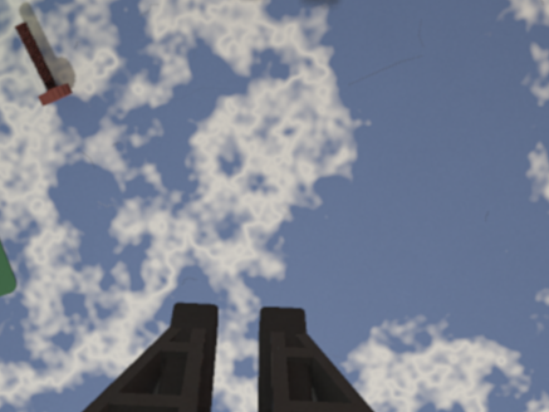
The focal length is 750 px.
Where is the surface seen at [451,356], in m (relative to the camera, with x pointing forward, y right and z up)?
(0.234, 0.054, -0.046)

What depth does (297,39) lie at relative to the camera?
214mm

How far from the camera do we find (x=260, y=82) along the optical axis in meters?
0.217

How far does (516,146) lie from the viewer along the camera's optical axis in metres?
0.219

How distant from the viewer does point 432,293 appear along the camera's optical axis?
23.0 cm

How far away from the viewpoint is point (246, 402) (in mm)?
240

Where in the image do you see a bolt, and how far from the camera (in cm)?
(42, 68), 21.1 cm

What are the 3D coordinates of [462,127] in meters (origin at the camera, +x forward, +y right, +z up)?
(0.218, 0.054, 0.023)

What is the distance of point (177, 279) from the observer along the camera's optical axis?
23.1 cm

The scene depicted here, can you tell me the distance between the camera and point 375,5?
21.1cm

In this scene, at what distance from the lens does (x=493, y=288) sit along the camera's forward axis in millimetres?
229

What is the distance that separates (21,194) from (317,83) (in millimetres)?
95
